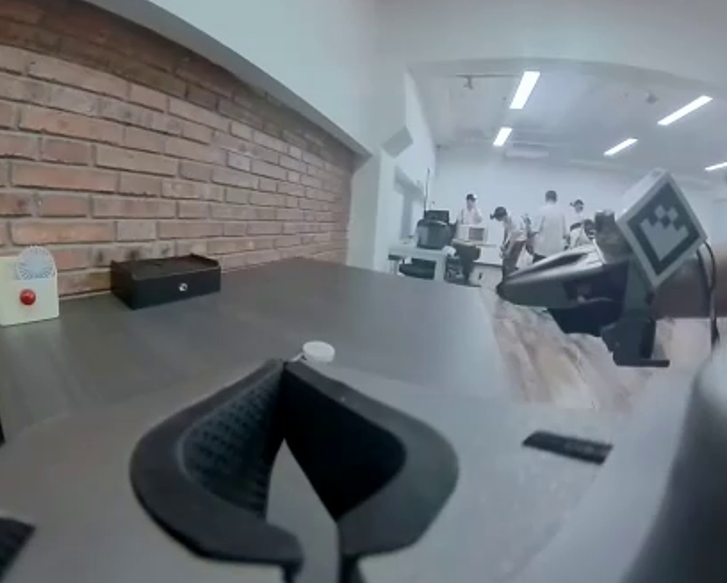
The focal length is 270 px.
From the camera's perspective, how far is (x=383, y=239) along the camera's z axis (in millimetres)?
2043

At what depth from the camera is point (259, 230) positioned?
96.2 centimetres

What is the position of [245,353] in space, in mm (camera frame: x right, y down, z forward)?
(-181, 106, 401)

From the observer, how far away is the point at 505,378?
450 mm

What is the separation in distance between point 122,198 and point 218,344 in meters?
0.435

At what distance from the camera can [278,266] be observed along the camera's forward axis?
1.028 metres

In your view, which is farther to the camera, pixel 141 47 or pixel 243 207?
pixel 243 207

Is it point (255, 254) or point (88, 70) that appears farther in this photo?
point (255, 254)

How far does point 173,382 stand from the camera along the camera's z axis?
290mm

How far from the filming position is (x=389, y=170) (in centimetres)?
194.3

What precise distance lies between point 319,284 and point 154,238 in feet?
1.717

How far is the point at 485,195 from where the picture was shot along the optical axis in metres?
4.941

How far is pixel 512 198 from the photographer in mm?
4862

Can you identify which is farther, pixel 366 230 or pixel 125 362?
pixel 366 230

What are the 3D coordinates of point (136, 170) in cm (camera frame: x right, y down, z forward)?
(-53.4, -27.5, 44.2)

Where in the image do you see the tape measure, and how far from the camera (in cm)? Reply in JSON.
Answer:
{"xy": [319, 355], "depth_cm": 43.2}

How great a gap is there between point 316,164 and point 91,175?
3.561ft

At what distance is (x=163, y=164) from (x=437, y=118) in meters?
5.023
